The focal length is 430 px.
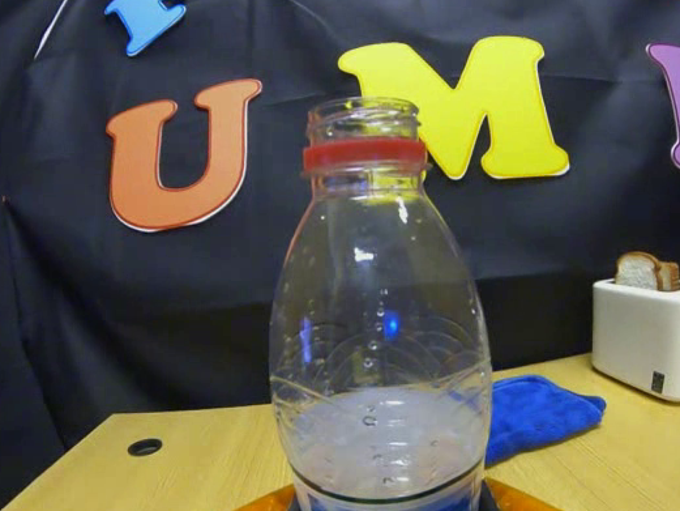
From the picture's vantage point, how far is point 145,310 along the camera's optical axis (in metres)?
0.595

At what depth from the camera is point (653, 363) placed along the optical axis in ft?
1.259

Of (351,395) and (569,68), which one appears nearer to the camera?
(351,395)

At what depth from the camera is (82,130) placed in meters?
0.650

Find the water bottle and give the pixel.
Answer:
(379, 387)

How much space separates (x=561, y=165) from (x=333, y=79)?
0.395m

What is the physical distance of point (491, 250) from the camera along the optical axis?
576mm

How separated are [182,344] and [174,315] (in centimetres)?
5.2

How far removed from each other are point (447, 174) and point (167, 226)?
433 millimetres

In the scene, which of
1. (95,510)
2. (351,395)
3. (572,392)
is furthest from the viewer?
(572,392)

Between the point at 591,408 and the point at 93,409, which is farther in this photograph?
the point at 93,409

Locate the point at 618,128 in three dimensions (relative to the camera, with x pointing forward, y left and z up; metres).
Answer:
(0.551, -0.449, 0.265)

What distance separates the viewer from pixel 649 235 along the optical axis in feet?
1.803

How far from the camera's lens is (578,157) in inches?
22.29

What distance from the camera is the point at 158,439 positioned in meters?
0.482

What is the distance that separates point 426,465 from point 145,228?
24.91 inches

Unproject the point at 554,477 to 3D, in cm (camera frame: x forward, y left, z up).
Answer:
(28.8, -19.3, -22.7)

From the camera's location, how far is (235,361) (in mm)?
597
